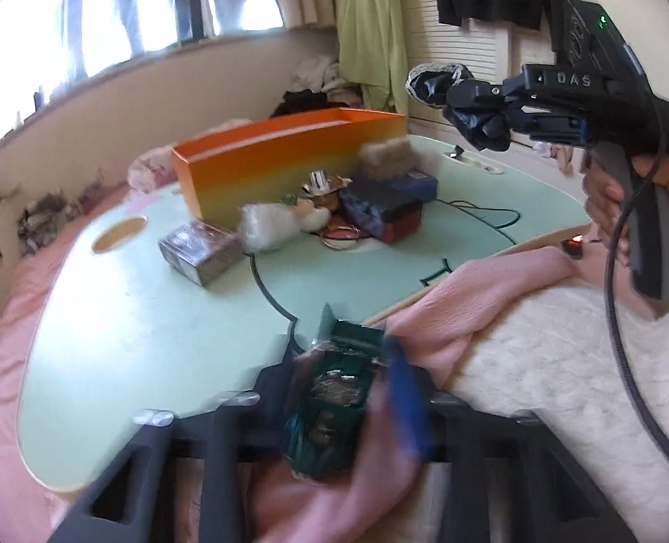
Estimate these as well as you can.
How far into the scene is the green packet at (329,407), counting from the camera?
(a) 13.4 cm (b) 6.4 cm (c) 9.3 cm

(c) 9.3 cm

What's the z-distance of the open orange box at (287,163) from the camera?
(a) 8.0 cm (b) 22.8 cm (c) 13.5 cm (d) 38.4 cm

(b) 22.8 cm

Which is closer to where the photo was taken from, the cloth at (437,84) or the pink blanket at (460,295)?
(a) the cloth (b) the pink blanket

(b) the pink blanket

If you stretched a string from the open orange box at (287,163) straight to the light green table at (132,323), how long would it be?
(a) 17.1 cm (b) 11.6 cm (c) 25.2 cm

(a) 17.1 cm

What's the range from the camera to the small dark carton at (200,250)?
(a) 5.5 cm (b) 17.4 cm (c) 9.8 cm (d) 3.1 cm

(b) 17.4 cm

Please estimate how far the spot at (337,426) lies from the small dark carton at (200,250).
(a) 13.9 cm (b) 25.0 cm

(a) 13.9 cm

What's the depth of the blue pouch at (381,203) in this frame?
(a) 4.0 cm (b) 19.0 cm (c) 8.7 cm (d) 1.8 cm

(b) 19.0 cm

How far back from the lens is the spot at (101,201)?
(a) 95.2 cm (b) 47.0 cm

(a) 95.2 cm

